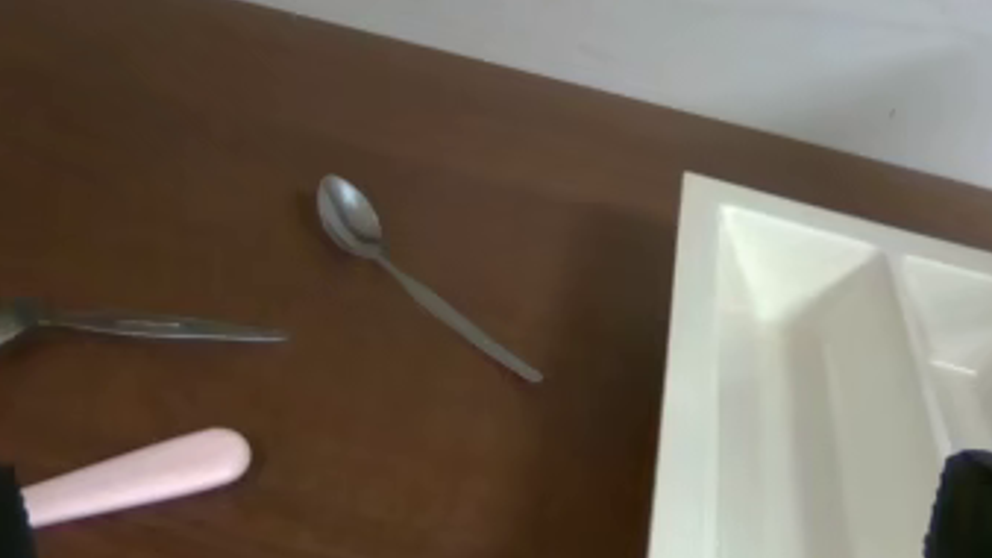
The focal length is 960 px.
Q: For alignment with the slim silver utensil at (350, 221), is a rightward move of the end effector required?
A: No.
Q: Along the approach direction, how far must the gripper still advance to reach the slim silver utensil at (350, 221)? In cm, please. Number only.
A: 30.6
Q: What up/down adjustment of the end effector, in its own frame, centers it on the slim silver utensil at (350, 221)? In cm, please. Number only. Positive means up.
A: -13.9
